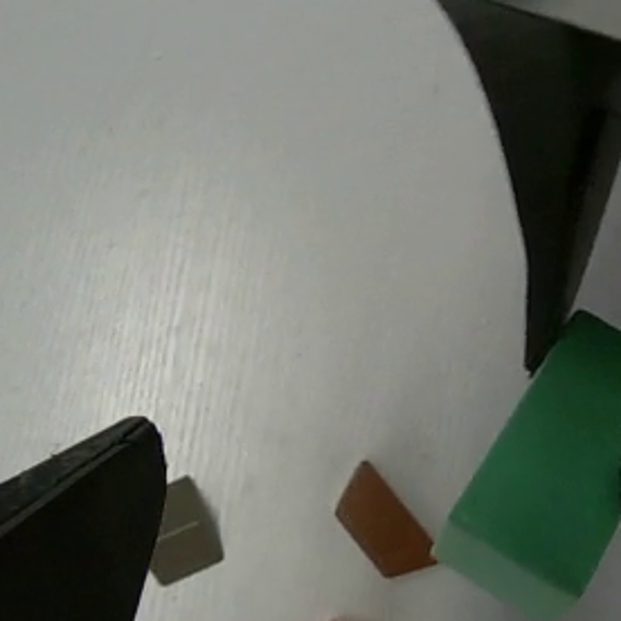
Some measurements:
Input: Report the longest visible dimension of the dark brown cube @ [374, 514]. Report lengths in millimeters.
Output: 45
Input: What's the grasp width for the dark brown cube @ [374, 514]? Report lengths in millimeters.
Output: 25
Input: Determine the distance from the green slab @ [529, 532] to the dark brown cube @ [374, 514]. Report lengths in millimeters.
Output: 191
